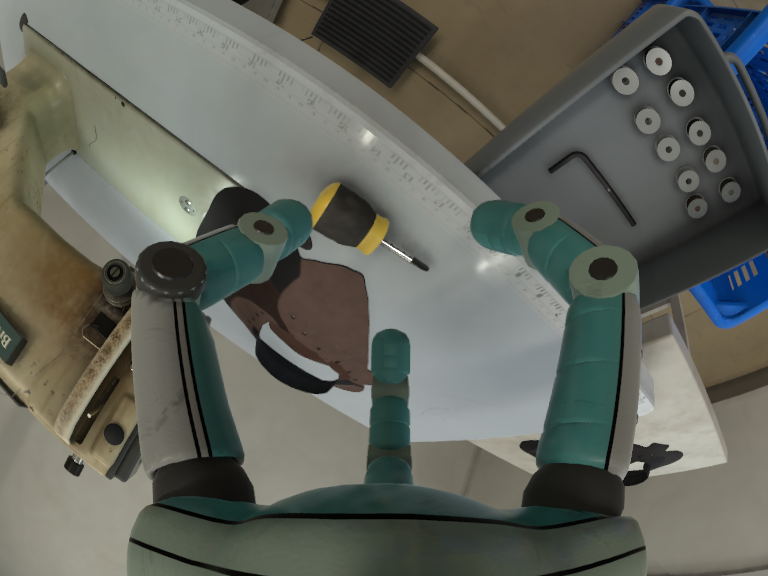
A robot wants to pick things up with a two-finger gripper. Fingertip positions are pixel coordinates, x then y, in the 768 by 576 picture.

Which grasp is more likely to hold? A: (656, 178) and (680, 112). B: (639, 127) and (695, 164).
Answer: A

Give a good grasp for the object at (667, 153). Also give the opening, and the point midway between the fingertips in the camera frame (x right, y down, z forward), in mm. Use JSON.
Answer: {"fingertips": [[660, 168], [674, 121]], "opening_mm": 45, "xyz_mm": [226, -113, 193]}

